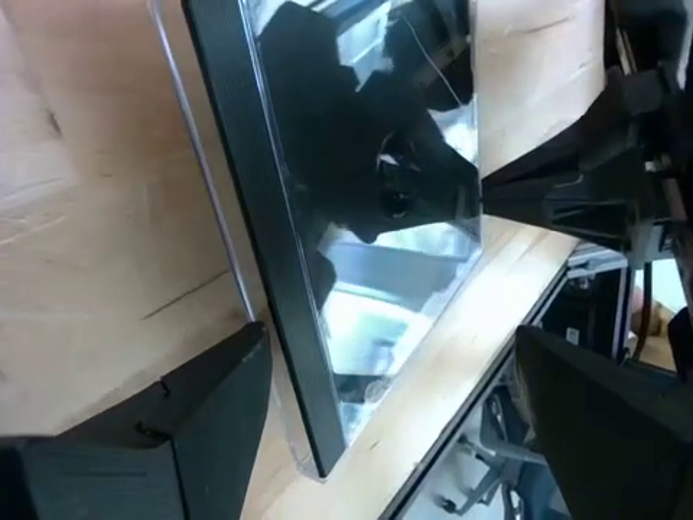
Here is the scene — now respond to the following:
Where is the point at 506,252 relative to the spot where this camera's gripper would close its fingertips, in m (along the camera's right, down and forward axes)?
(0.089, -0.025, 0.187)

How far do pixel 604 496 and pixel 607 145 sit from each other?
0.130m

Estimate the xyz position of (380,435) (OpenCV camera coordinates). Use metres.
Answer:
(0.016, 0.081, 0.215)

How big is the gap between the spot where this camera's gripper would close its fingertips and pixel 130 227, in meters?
0.070

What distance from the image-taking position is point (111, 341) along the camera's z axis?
0.367ft

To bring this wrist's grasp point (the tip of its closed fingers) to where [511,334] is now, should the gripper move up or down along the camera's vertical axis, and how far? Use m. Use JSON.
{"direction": "down", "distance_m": 0.033}

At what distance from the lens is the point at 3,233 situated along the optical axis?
0.301 ft

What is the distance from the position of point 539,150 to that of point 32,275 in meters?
0.176

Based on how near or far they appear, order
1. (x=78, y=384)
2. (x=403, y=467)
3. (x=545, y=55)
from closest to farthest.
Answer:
1. (x=78, y=384)
2. (x=403, y=467)
3. (x=545, y=55)

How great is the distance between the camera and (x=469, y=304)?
0.266 metres

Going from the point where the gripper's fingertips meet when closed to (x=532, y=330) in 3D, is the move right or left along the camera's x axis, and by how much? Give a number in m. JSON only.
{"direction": "right", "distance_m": 0.028}

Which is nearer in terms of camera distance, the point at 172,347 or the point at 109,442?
the point at 109,442

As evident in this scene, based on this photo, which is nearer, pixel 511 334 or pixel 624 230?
pixel 624 230

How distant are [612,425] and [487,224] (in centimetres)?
20.3

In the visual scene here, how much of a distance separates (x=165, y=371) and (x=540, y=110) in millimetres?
276

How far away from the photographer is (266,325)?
115 millimetres

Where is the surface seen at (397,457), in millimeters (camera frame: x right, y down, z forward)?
(26, 99, 232)

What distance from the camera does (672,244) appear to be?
15.3 centimetres

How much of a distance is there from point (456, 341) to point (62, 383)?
20.3 cm

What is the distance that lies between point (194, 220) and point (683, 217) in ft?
0.503

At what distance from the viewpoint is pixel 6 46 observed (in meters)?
0.088

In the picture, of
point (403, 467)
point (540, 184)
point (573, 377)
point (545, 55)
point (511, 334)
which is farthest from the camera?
point (511, 334)

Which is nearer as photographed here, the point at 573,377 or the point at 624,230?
the point at 573,377

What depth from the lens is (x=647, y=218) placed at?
15.5cm

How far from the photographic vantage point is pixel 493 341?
305 millimetres

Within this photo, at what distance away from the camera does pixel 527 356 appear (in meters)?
0.099

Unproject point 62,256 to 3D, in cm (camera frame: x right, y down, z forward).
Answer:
(-6.1, -0.1, 10.1)
